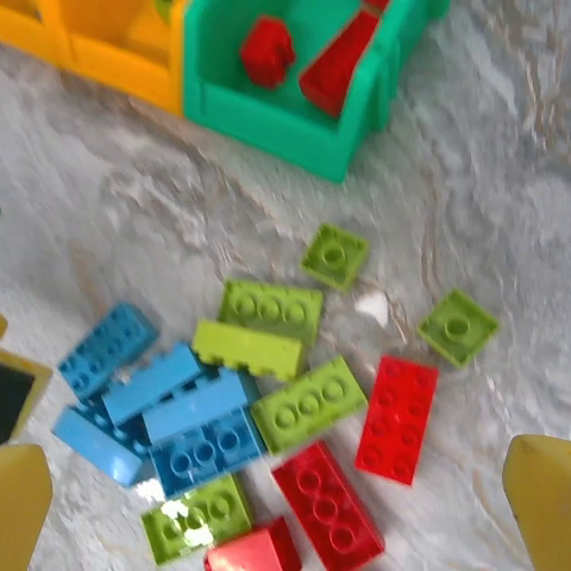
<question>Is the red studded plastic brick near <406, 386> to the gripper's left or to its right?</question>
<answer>Right.</answer>
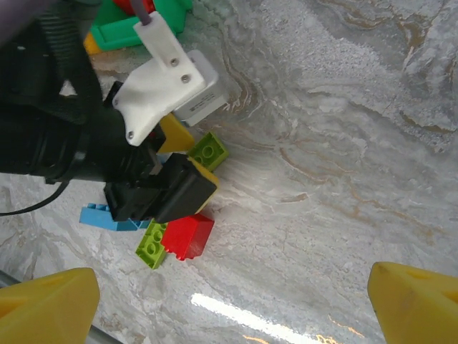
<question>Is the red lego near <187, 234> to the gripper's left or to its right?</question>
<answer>Left.</answer>
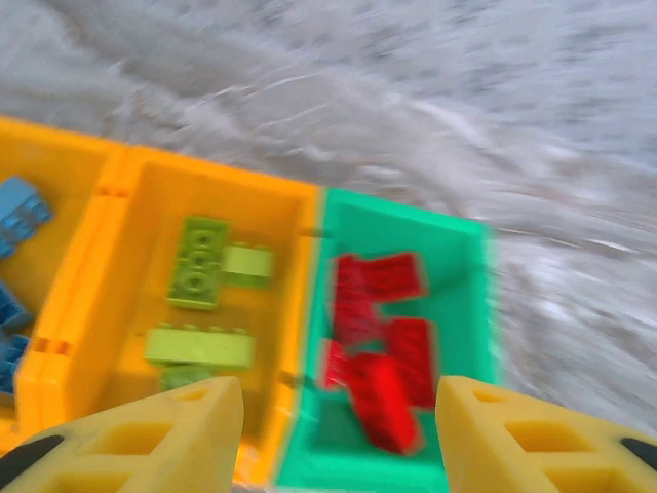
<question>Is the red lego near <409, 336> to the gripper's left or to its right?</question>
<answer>Right.</answer>
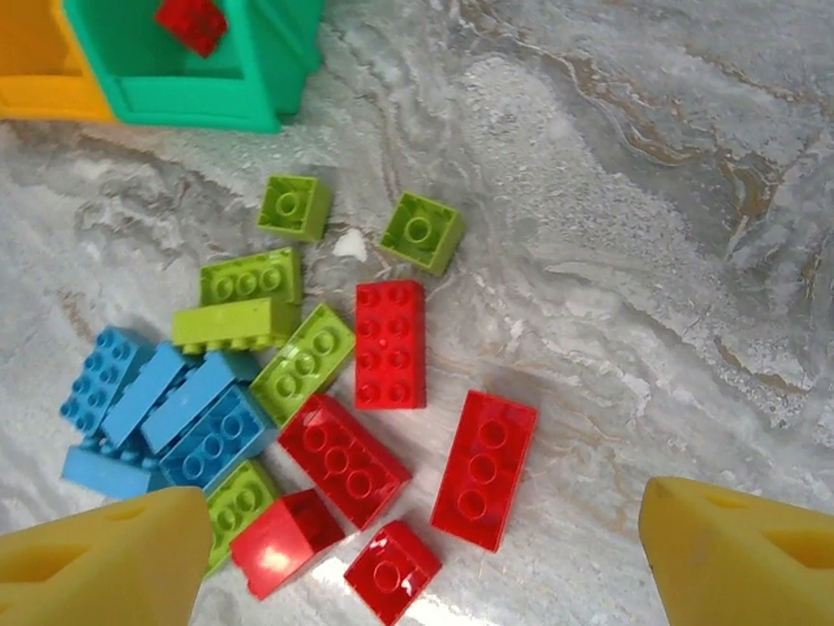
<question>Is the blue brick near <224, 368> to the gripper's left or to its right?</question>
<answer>Left.</answer>
